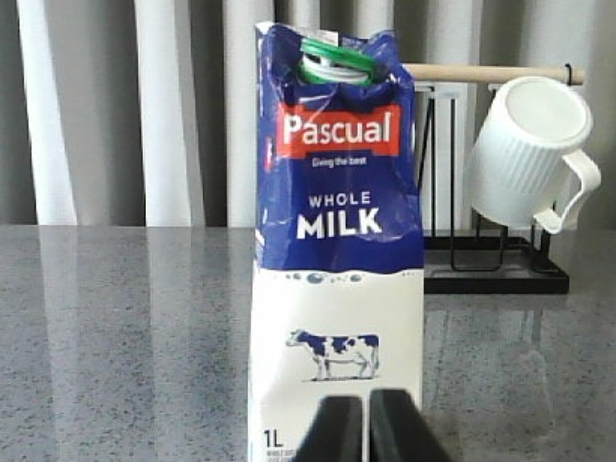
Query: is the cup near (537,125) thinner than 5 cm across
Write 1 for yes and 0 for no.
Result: 0
